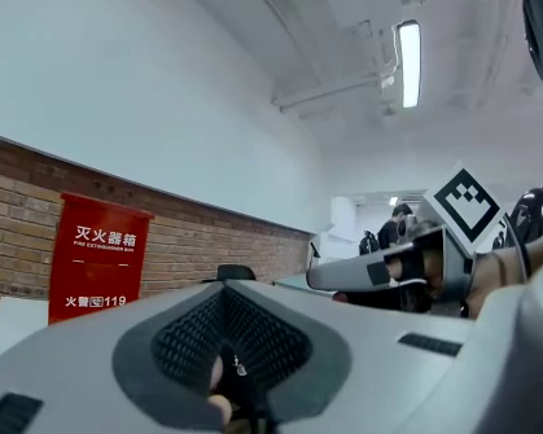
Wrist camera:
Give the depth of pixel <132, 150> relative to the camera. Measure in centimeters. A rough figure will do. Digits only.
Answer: 77
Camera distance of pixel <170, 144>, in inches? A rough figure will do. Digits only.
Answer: 38
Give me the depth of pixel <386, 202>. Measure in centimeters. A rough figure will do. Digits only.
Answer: 502
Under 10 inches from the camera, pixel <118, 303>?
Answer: no
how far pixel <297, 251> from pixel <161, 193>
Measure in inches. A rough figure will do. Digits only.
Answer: 93
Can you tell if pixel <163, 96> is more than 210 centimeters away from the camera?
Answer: no
